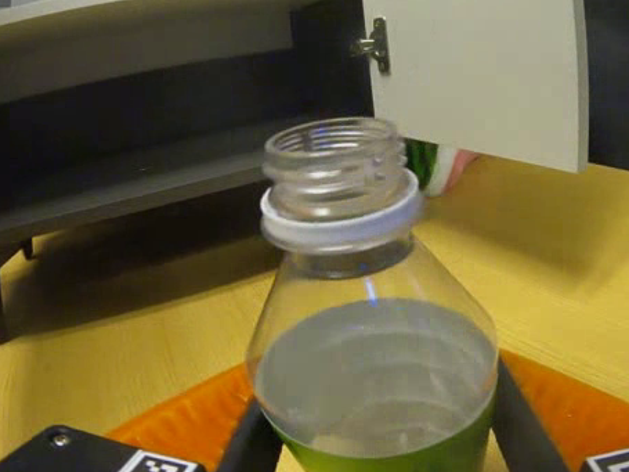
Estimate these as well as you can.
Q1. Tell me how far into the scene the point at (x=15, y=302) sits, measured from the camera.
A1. Approx. 485 millimeters

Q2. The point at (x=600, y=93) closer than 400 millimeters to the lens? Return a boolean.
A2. False

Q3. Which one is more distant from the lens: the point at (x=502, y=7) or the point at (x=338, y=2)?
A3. The point at (x=338, y=2)

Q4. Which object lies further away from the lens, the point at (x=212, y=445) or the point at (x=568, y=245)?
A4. The point at (x=568, y=245)

